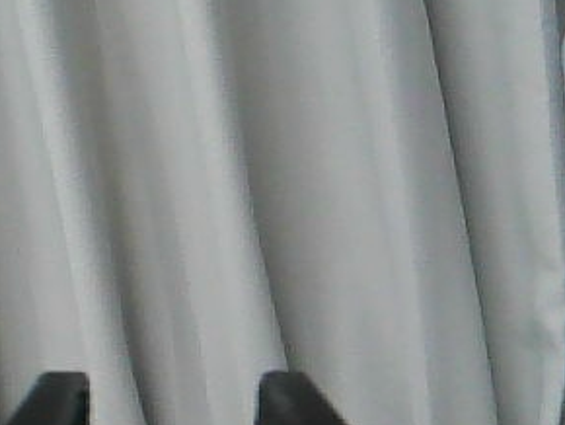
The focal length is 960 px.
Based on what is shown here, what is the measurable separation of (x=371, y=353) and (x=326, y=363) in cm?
3.8

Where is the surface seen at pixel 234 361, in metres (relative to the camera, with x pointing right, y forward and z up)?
(-0.039, 0.798, -0.123)

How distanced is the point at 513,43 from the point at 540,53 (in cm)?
2.3

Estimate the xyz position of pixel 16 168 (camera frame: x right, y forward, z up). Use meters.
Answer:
(-0.215, 0.767, 0.036)

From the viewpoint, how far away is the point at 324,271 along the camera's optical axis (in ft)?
2.648

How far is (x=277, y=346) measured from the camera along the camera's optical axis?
79.0 cm

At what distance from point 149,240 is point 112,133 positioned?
94 millimetres

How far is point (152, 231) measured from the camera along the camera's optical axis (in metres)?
0.791

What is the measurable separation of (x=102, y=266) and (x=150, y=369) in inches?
4.07

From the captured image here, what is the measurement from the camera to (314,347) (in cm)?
81.6

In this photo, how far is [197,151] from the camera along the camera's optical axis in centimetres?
76.6

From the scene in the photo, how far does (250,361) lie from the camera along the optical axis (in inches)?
31.15

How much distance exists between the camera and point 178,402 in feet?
2.677

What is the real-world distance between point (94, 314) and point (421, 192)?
0.278 metres

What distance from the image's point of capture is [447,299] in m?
0.799

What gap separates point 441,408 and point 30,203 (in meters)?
0.376

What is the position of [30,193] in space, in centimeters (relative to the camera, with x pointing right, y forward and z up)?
(-20.5, 77.1, 1.5)

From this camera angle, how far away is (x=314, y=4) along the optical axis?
2.508 feet
